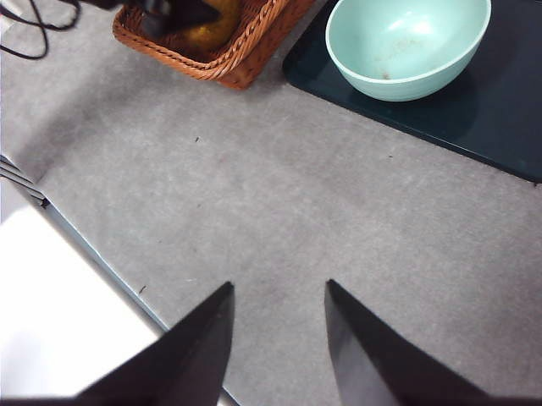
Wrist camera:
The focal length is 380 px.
Q1. offset fingertips→the plate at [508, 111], gripper frame, all three axes
Roughly is fine.
A1. Move 7 inches right, 1 inch up and 8 inches forward.

Q2. Need to align with the bowl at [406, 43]: what's my horizontal and vertical correction? Roughly is fine.
A2. Go 5 inches right and 3 inches up.

Q3. How far forward until the jaws are level with the bowl? Roughly is fine.
A3. Something like 11 inches.

